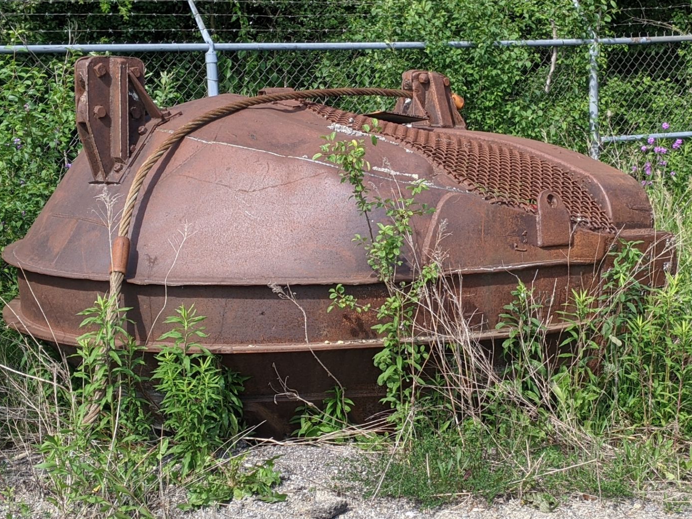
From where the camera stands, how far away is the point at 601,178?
4.09m

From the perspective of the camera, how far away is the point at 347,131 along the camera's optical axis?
4115mm

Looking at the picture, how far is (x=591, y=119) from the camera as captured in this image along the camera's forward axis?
7565 millimetres

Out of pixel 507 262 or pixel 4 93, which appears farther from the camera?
pixel 4 93

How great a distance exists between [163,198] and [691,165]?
5.11 meters

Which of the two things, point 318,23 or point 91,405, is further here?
point 318,23

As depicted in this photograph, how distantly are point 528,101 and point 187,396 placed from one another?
467cm

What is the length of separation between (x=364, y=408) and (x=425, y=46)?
400 cm

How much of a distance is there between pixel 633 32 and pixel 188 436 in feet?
34.2

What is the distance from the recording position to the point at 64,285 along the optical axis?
12.8ft

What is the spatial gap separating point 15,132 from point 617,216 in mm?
3393

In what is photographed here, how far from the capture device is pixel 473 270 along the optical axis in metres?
3.69

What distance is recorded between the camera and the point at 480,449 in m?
3.67

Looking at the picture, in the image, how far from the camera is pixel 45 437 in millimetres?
3914

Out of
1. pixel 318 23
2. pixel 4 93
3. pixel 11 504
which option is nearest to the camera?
pixel 11 504

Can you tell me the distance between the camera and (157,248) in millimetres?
3704

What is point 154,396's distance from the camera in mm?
3831

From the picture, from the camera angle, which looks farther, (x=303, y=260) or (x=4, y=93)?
(x=4, y=93)

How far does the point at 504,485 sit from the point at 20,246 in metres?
2.41

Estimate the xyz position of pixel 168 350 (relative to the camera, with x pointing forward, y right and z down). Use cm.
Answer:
(356, -67, 34)

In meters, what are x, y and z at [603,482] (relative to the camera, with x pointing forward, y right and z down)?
(3.49, 0.97, 0.84)

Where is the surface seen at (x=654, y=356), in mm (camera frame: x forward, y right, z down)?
(3901, 1292, 407)

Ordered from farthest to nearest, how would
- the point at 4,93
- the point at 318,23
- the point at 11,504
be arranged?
1. the point at 318,23
2. the point at 4,93
3. the point at 11,504
